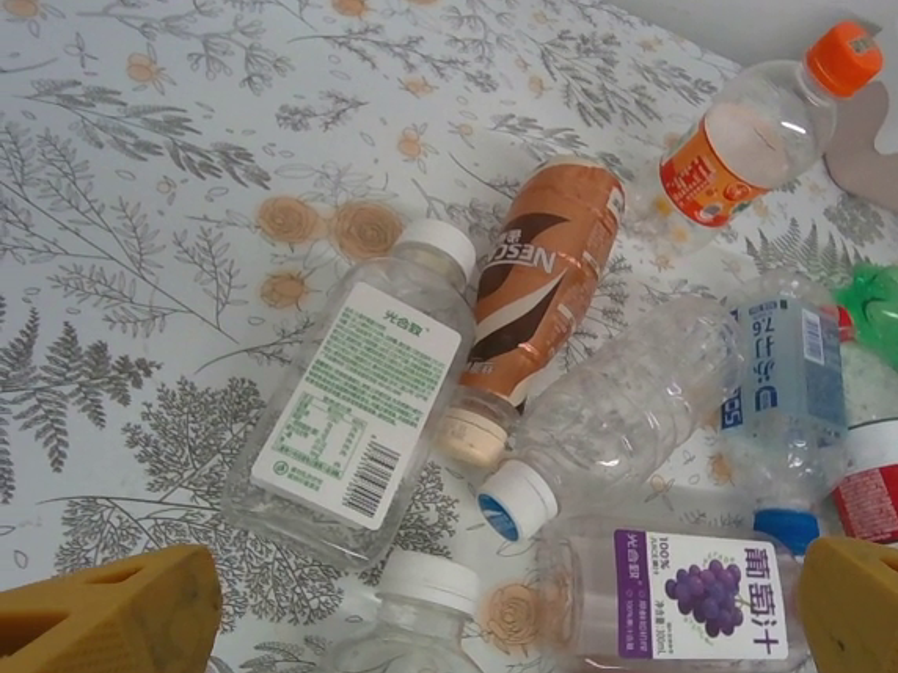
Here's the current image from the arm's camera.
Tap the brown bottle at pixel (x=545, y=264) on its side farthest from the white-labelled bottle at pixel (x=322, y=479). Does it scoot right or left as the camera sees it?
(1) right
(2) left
2
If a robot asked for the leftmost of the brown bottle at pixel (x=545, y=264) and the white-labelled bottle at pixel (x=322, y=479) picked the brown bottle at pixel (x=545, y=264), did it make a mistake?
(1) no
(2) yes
2
